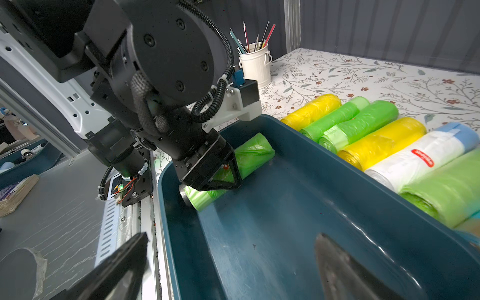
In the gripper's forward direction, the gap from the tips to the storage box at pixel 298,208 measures 137 mm.
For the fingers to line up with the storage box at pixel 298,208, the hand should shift 103 mm right.
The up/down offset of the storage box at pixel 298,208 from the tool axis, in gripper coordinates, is 112 mm down.
